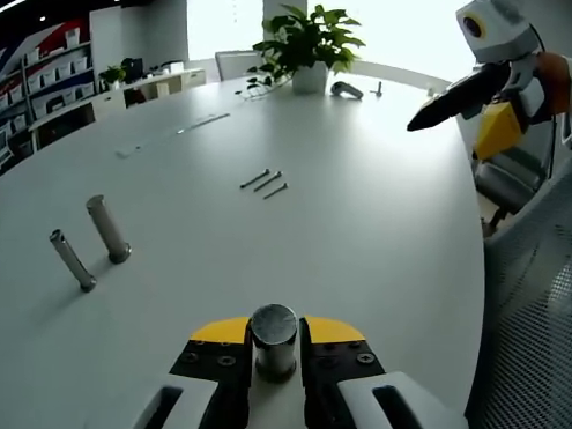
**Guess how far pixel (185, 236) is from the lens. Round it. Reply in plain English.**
Somewhere near 9 inches.

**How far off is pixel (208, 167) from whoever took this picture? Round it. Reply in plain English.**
Roughly 13 inches from the viewpoint.

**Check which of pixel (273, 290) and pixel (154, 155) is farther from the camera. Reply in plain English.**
Pixel (154, 155), it's more distant.

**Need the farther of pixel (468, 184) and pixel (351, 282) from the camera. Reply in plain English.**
Pixel (468, 184), it's more distant.

